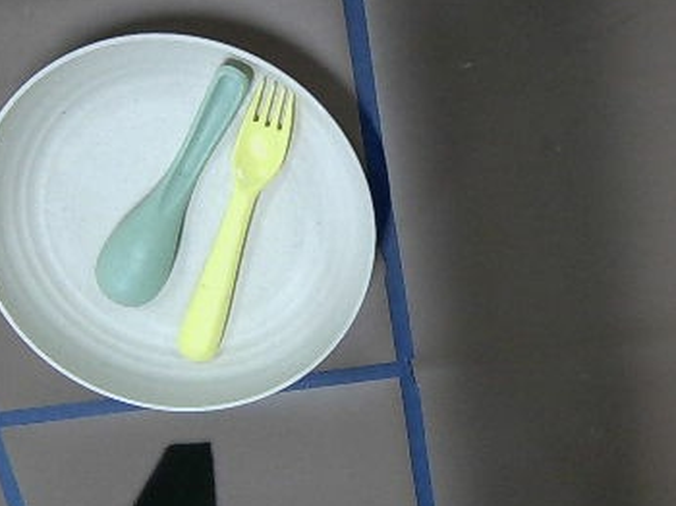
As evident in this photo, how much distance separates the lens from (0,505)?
55.1 centimetres

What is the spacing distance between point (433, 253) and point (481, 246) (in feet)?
0.09

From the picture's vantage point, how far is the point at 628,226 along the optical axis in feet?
1.51

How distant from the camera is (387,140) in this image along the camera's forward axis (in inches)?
17.74

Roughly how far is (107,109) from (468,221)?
19.3 centimetres

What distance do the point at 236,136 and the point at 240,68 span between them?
0.115ft

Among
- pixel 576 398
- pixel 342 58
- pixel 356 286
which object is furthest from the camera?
pixel 576 398

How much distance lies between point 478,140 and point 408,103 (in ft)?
0.13

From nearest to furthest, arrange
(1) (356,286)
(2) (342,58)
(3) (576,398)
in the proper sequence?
1. (2) (342,58)
2. (1) (356,286)
3. (3) (576,398)

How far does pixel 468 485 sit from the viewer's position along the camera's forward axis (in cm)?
53.1

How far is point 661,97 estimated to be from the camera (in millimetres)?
433

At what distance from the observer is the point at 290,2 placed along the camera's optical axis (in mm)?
426

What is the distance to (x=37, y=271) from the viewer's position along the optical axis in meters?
0.49

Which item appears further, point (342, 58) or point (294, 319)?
point (294, 319)

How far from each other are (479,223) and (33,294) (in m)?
0.24

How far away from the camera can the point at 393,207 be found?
0.47 m

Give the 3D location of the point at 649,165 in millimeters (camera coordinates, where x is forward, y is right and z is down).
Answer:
(448, 160, -45)

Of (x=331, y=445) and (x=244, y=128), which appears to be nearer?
(x=244, y=128)

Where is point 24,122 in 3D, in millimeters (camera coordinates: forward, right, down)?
(456, -157, -66)

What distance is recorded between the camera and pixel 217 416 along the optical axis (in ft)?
1.71

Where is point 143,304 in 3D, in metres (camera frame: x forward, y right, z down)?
(0.496, -0.104, 0.027)

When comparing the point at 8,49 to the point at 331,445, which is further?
the point at 331,445

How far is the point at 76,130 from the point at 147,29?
0.213 ft
